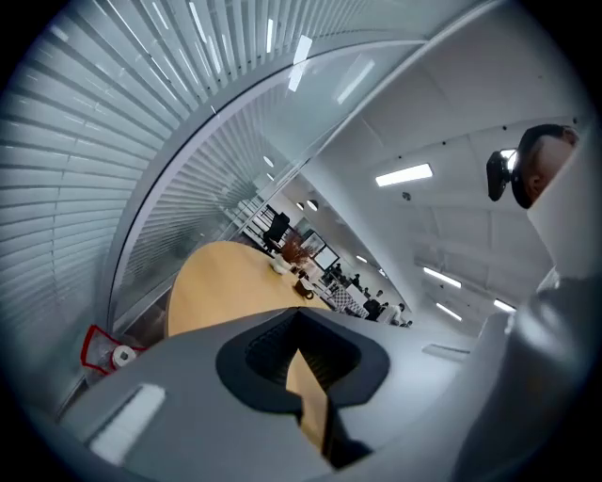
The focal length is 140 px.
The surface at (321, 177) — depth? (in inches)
135 inches

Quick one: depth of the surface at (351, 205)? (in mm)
3802 millimeters

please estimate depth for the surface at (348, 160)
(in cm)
322 centimeters

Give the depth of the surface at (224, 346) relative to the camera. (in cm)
5 centimeters

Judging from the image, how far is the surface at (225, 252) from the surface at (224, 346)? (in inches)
19 inches

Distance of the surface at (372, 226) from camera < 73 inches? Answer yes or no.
No

